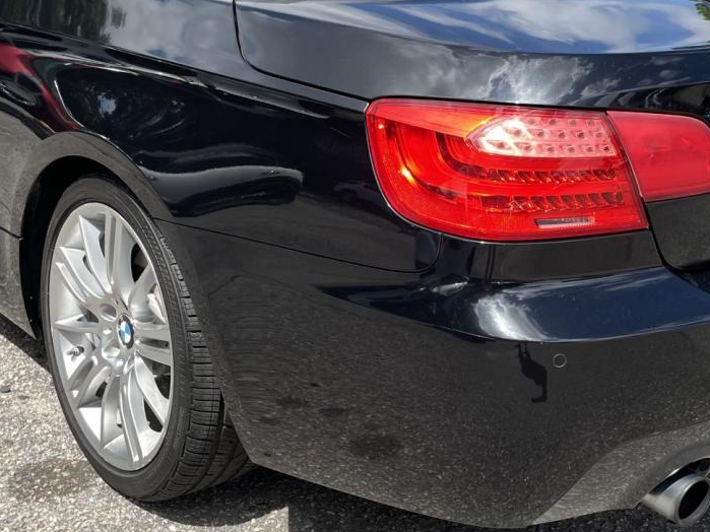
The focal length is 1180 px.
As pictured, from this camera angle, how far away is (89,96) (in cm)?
257

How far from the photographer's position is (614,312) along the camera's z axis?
196 cm

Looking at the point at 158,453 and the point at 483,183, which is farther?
the point at 158,453

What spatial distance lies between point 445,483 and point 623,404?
343 mm

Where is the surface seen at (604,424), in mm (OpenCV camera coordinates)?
(425, 270, 2016)

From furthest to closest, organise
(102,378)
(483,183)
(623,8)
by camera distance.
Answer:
(102,378) → (623,8) → (483,183)

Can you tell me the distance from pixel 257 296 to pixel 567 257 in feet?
1.97

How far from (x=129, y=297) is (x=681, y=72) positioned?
4.20 feet

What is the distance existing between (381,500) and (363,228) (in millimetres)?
547

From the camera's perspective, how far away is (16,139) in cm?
284

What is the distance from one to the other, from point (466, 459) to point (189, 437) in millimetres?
693

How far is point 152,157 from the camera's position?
2.38m

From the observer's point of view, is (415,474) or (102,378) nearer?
(415,474)

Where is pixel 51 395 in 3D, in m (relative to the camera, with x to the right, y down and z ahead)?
(-0.81, 0.34, 3.27)

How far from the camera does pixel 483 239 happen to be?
1932 millimetres

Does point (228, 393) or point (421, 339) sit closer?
point (421, 339)

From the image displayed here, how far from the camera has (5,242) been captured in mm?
3005

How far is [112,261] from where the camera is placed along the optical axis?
2654mm

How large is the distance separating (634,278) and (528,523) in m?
0.48

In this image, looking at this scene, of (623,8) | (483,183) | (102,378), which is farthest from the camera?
(102,378)

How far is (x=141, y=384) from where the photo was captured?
8.75ft

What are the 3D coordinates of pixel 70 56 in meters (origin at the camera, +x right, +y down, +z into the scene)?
(-0.63, -0.47, 2.65)

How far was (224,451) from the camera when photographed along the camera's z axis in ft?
8.30
